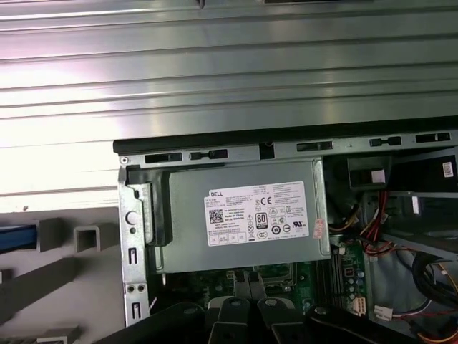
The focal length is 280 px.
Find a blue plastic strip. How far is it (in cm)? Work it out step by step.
Location: (16, 237)
Edge pixels: (17, 226), (19, 249)
Span in the image = √((19 − 17)² + (249 − 226)²) = 23 px
Actual span ≈ 2.5 cm
Depth = focal length × actual span / span in the image = 280 × 2.5 / 23 = 30.4 cm
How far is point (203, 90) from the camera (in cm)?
38.2
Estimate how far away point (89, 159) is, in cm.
37.4
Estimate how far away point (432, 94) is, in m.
0.389
